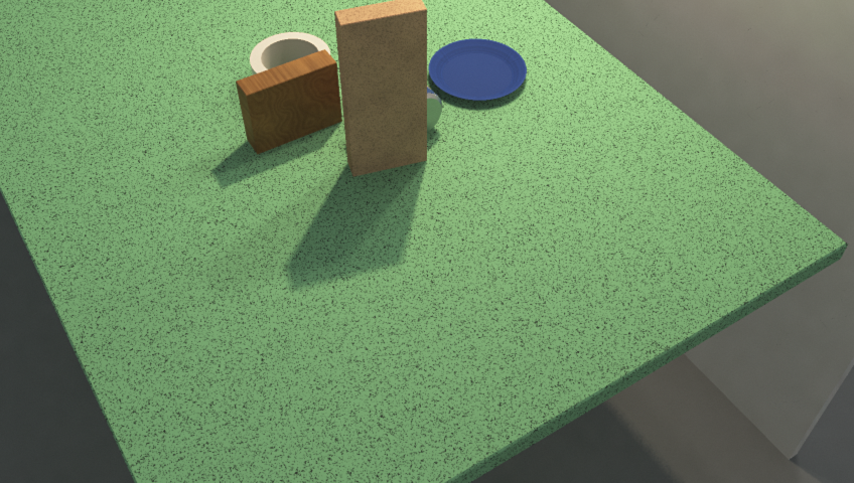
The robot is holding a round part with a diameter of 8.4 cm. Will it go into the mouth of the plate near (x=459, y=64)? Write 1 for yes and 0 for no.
1

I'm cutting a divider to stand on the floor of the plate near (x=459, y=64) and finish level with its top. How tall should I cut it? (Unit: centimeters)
1.0 cm

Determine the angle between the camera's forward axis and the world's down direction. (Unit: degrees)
41 deg

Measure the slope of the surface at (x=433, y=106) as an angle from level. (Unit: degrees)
90 deg

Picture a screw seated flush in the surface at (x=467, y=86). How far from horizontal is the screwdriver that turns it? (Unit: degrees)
90 deg

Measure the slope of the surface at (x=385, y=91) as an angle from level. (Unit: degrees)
90 deg

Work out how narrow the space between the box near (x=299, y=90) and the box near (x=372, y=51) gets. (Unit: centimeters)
7.1 cm

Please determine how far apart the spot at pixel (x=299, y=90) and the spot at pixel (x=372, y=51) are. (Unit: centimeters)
15.6 cm

